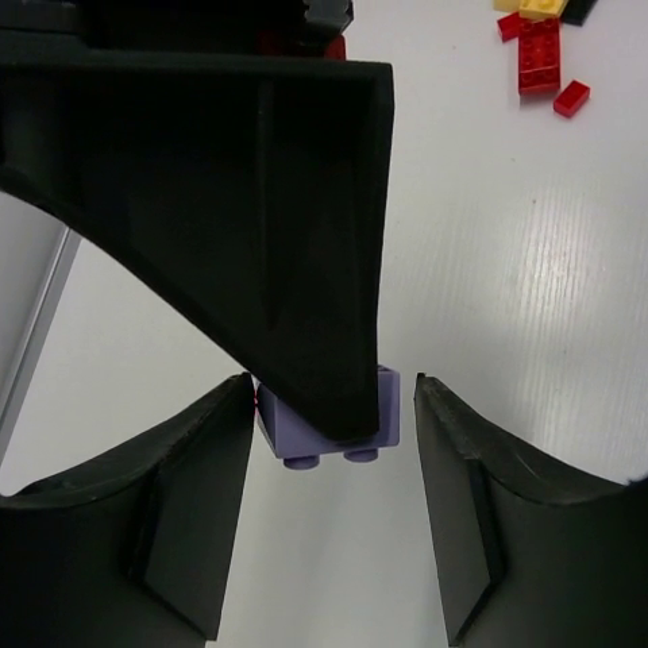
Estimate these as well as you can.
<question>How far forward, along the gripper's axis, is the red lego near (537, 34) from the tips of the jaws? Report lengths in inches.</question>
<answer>14.3 in along the approach axis.</answer>
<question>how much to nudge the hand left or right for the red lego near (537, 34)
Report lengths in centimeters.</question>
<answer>That's 15.5 cm right.</answer>
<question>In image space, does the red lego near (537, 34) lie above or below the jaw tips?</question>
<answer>In the picture, the red lego near (537, 34) is above the jaw tips.</answer>
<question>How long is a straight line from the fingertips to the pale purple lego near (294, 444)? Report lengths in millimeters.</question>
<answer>My estimate: 27 mm.</answer>
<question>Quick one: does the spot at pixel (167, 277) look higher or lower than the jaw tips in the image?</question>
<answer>The spot at pixel (167, 277) is higher in the image.</answer>
